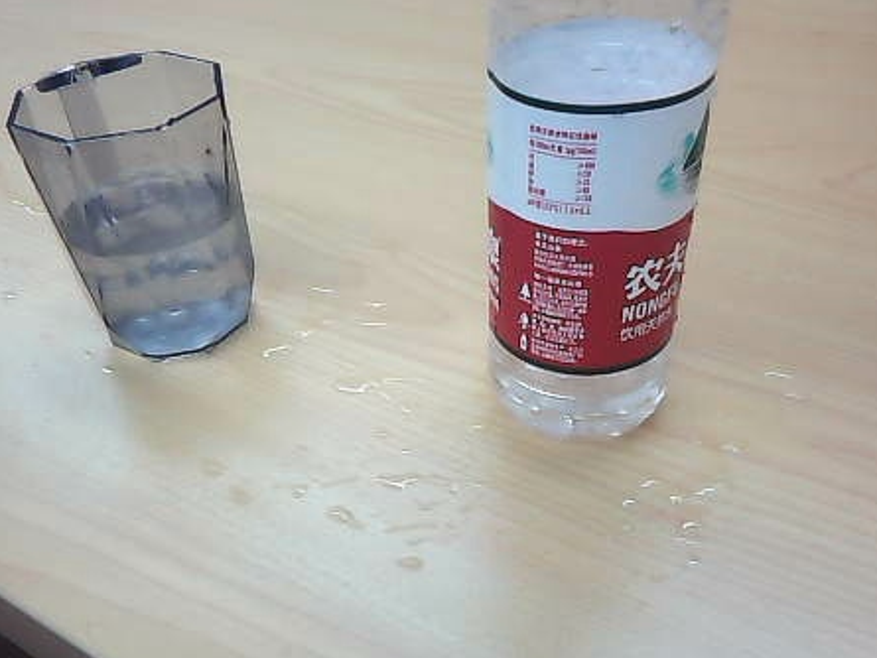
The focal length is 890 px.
| the mug @ x=144, y=217 longest dimension | 12.3 cm |
| real distance the bottle @ x=598, y=197 to the mug @ x=144, y=217 | 17.1 cm |
| the mug @ x=144, y=217 aperture needed | 7.1 cm |
